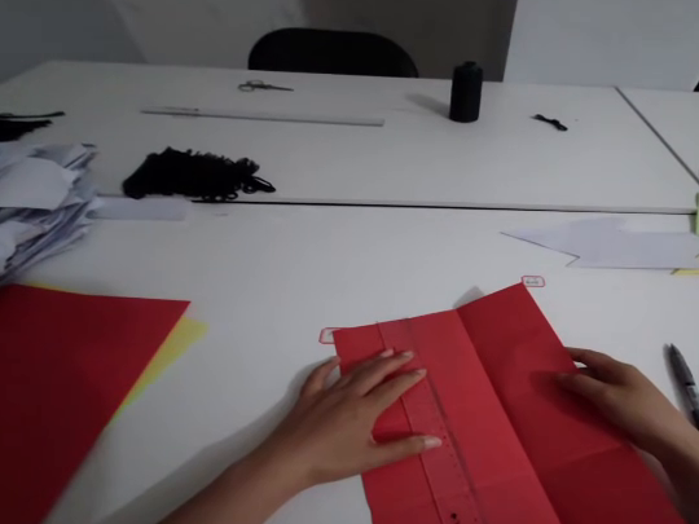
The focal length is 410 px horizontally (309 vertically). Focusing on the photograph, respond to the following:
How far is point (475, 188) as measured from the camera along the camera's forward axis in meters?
0.60

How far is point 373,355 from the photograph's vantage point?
1.279 ft

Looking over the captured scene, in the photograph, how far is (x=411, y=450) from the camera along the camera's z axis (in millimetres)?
293

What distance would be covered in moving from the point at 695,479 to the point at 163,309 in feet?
1.65

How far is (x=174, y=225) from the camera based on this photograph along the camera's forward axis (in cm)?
59.0

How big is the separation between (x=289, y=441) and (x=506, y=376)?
192 millimetres

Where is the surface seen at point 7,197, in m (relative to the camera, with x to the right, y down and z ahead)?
(-0.292, -0.069, 0.478)

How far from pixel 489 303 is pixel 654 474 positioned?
0.778 feet

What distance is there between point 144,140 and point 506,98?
666 millimetres

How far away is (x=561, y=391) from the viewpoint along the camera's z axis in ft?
0.99

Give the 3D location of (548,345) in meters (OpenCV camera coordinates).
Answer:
(0.180, 0.100, 0.335)

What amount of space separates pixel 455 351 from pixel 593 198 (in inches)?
15.49

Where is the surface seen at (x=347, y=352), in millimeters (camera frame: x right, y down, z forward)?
(-2, 116, 400)

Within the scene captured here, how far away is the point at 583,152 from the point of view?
0.67 meters

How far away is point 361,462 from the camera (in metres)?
0.28

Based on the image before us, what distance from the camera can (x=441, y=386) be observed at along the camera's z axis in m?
0.35

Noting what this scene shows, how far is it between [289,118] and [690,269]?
72.6 centimetres

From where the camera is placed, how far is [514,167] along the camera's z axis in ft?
2.11
